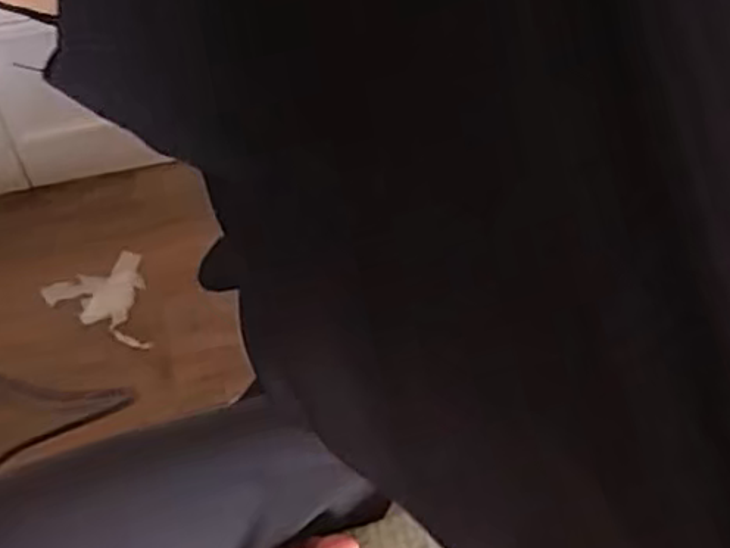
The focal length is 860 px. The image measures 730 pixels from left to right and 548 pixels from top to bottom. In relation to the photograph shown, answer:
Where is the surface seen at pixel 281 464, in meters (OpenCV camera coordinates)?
(-0.054, 0.123, 0.554)

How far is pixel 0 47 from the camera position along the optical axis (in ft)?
3.202

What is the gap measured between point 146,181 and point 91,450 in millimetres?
756

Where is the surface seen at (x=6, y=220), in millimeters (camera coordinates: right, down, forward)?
(-516, -77, 1218)

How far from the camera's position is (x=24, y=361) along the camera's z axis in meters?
1.095

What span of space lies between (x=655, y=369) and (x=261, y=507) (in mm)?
252

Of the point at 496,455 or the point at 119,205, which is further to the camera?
the point at 119,205

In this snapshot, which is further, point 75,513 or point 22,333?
point 22,333

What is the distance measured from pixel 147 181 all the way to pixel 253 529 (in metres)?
0.798

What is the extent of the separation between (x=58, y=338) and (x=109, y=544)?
0.668 m

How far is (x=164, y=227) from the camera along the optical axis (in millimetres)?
1159

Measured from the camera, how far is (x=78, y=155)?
45.94 inches

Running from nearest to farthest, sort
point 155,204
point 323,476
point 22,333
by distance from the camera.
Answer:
1. point 323,476
2. point 22,333
3. point 155,204

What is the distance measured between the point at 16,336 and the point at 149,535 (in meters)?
0.688

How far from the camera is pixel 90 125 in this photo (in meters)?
1.126

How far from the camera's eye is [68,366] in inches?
43.00

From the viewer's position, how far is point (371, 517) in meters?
0.584

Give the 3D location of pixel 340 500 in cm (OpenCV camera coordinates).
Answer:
(-1.6, 14.8, 56.3)

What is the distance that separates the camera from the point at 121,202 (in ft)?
3.998

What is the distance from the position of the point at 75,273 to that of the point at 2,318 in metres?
0.110

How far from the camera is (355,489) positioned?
57.3 centimetres

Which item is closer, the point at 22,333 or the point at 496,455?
the point at 496,455

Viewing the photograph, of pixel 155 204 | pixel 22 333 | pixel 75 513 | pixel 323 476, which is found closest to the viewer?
pixel 75 513
